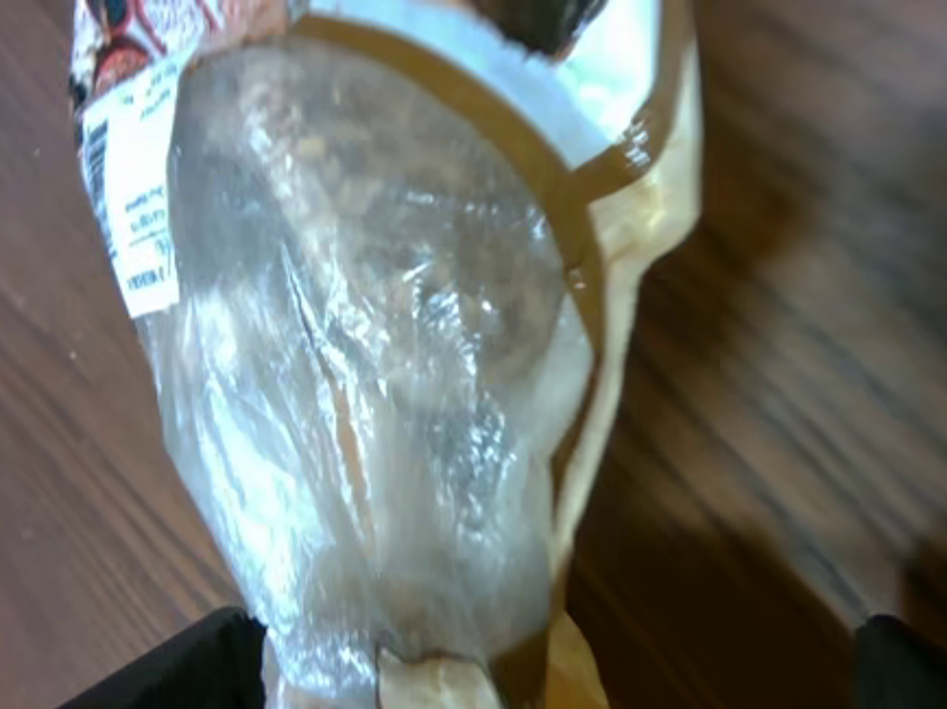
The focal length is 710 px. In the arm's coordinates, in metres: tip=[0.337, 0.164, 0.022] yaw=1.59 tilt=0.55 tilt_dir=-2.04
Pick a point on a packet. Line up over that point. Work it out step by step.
Packet: pixel (393, 182)
Spot straight below the gripper: (660, 564)
Gap right in the picture ≈ -0.018 m
Gap up in the picture ≈ 0.060 m
Picture right, in the arm's axes = (cos(yaw), sin(yaw)) = (cos(1.59), sin(1.59)) = (-0.019, 1.000)
Picture up, in the arm's axes = (-sin(yaw), cos(yaw)) = (-1.000, -0.019)
Move = gap right × picture right + gap up × picture up = -0.018 × (-0.019, 1.000) + 0.060 × (-1.000, -0.019) = (-0.060, -0.019) m
New position = tip + move = (0.337, 0.164) + (-0.060, -0.019) = (0.277, 0.145) m
Length of the move = √((-0.060)² + (-0.019)²) = 0.063 m
Lined up to begin with (within 0.02 m)? 0.063 ≥ 0.02, so no
